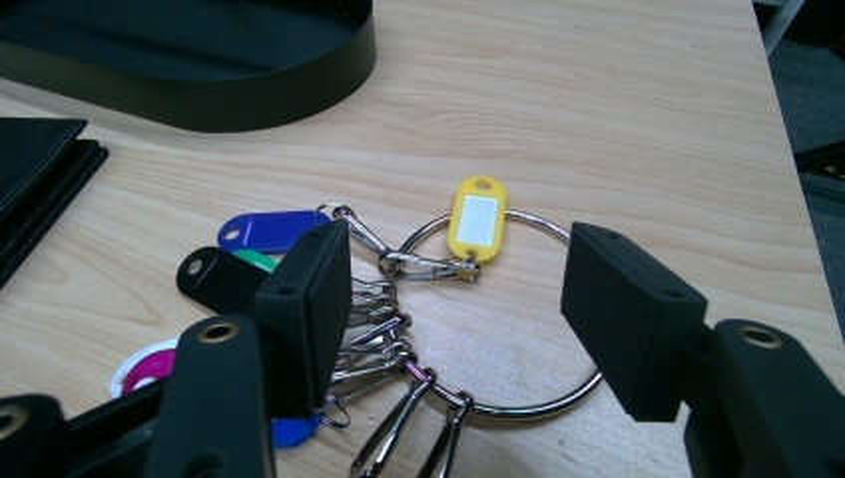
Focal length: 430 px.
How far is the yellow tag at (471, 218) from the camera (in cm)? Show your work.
True size ≈ 2.1 cm
Edge pixels: (452, 216), (503, 222)
Size in the image = √((503 - 452)² + (222 - 216)²) = 51 px
Distance = focal length · true size / size in the image = 430 · 2.1 / 51 = 17.7 cm
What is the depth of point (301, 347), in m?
0.07
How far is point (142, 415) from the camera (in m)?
0.06
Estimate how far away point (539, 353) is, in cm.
14.7
